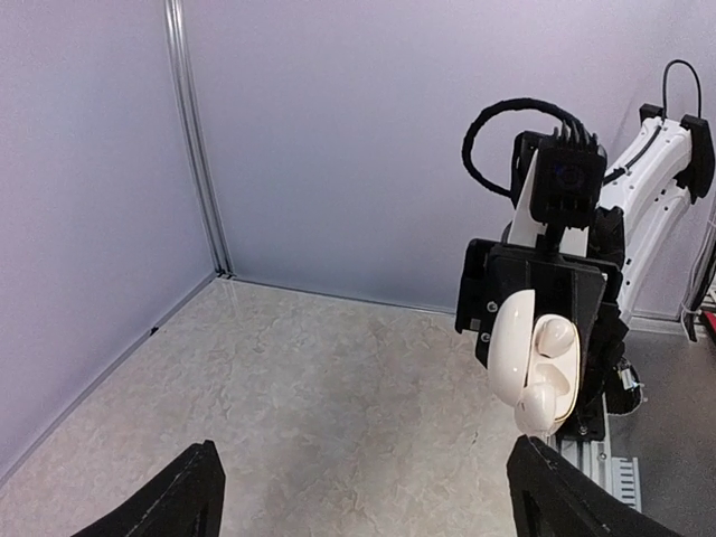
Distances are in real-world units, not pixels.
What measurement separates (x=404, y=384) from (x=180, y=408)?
0.340m

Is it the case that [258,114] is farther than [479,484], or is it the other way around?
[258,114]

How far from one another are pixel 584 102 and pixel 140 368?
85.5 cm

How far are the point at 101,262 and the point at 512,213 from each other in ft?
2.392

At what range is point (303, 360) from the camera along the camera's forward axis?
0.617 metres

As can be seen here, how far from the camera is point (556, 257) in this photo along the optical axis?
0.213 metres

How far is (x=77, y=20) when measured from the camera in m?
0.451

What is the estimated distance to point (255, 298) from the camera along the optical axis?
0.783 metres

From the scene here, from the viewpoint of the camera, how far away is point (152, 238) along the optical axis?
0.722 m

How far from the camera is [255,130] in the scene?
28.66 inches

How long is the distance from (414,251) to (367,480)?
0.434 metres

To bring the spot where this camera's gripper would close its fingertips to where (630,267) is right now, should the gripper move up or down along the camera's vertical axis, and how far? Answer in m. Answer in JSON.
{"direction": "up", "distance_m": 0.052}

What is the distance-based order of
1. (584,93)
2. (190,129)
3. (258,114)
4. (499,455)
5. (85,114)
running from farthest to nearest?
1. (190,129)
2. (258,114)
3. (85,114)
4. (584,93)
5. (499,455)

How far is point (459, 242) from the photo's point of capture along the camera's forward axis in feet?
2.285

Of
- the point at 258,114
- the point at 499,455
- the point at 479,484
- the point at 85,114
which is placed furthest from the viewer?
the point at 258,114

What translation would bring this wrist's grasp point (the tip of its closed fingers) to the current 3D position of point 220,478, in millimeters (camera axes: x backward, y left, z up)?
(-4, 41, -9)

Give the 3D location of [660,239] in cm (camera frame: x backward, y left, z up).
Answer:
(-38.8, -37.1, 3.6)

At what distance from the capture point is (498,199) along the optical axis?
0.631 metres

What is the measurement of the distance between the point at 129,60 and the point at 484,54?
62.6 cm

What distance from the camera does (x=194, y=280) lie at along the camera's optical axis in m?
0.856

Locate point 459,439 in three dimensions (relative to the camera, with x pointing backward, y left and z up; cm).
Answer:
(-46.4, -12.8, -21.7)

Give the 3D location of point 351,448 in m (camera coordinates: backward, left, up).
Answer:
(-0.469, 0.009, -0.227)

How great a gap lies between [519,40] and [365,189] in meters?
0.374

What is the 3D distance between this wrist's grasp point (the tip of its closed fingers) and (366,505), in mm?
371

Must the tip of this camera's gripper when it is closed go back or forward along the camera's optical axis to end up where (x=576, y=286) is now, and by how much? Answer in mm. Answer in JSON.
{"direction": "forward", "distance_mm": 91}

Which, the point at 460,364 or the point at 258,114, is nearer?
the point at 460,364

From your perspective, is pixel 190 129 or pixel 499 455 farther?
pixel 190 129
